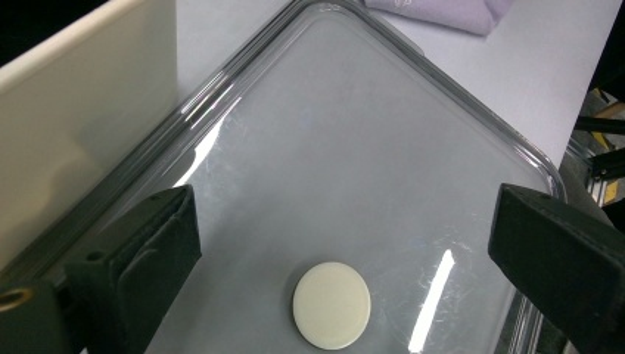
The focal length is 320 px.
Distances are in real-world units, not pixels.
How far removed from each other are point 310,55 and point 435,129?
8.3 cm

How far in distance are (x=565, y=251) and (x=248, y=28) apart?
0.533 ft

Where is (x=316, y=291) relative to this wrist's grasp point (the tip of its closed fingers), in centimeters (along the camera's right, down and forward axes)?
(-0.8, 4.1, 2.2)

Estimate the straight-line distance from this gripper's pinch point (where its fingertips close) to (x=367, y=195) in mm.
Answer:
51

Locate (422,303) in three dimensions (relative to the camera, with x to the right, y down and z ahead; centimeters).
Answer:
(5.3, 6.1, 15.4)

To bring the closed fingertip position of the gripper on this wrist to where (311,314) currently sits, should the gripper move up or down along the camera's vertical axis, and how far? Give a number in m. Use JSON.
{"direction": "down", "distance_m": 0.049}

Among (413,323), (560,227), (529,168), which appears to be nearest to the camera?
(560,227)

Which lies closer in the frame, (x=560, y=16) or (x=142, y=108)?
(x=142, y=108)

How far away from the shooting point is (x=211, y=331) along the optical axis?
12.3 cm

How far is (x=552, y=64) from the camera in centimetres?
24.0

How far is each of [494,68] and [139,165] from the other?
226 millimetres

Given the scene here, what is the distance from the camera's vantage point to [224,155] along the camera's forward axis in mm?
144

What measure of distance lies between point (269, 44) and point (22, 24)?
0.103m

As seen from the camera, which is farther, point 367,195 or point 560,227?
point 367,195

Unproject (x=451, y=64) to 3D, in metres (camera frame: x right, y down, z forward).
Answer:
(0.090, -0.073, 0.206)

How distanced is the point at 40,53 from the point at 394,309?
152 mm

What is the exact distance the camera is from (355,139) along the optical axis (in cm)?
16.7

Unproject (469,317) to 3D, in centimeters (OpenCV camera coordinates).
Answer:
(7.9, 7.0, 15.9)

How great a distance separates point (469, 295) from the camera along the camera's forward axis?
163 mm

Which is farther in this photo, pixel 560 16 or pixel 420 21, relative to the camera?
pixel 560 16

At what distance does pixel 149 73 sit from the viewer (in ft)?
0.331

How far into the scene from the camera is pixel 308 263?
0.142m

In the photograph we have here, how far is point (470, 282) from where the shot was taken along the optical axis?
165mm

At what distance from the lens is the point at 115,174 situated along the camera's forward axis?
0.127 meters

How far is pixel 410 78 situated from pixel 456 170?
0.060 metres

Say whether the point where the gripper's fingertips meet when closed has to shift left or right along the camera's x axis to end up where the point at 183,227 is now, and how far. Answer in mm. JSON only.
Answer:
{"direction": "left", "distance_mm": 42}

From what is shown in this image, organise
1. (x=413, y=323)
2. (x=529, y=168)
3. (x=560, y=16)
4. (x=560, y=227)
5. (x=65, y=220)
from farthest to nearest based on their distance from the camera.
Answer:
(x=560, y=16) → (x=529, y=168) → (x=413, y=323) → (x=65, y=220) → (x=560, y=227)
